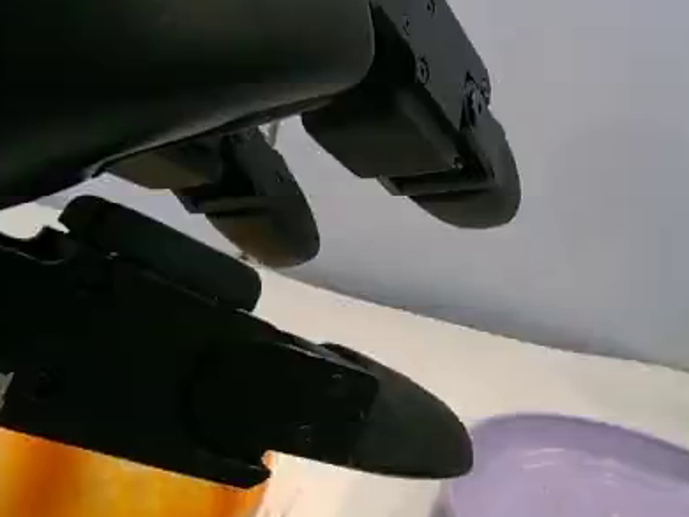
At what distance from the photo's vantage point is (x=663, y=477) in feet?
1.125

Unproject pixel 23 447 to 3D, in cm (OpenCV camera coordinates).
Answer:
(-10.1, 6.0, 22.4)

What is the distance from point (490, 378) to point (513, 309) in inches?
4.53

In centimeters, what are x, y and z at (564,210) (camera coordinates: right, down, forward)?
(17.2, -3.7, 53.6)

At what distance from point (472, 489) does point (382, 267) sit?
0.949 ft

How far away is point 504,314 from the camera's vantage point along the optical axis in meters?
0.568

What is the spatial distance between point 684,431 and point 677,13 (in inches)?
11.57

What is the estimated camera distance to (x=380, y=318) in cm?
53.2

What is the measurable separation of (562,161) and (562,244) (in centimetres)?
6.7

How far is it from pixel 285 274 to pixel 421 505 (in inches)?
11.64

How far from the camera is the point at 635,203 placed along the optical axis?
0.528 metres

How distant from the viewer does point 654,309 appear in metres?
0.554

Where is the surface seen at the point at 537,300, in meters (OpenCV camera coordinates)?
(0.158, 0.035, 0.562)

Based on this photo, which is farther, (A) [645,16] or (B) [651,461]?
(A) [645,16]

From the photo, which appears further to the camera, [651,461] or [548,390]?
[548,390]

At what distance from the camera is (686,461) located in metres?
0.344

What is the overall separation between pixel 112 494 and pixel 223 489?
39mm

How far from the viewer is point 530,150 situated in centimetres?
52.4

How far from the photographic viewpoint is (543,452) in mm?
341

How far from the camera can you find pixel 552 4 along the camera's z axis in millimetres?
489
